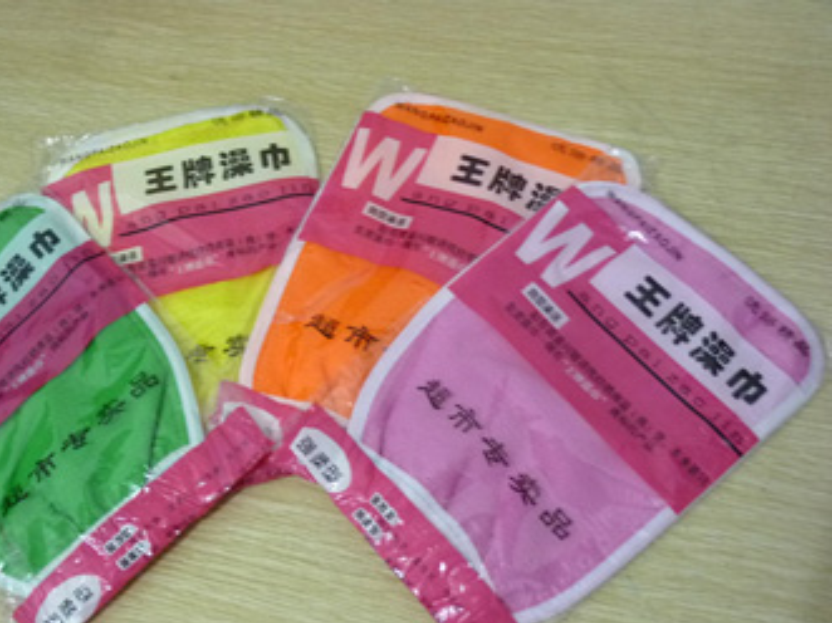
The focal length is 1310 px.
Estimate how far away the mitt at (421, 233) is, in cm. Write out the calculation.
Endpoints: (246, 386), (567, 135)
Physical size: about 19.5 cm
Size in pixels = sqrt((567 - 246)^2 + (386 - 135)^2) = 407 px
Depth = focal length * physical size / size in pixels = 1310 * 19.5 / 407 = 62.8 cm
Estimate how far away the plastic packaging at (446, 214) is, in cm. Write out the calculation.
Endpoints: (241, 382), (556, 132)
Physical size: about 19.2 cm
Size in pixels = sqrt((556 - 241)^2 + (382 - 132)^2) = 402 px
Depth = focal length * physical size / size in pixels = 1310 * 19.2 / 402 = 62.6 cm
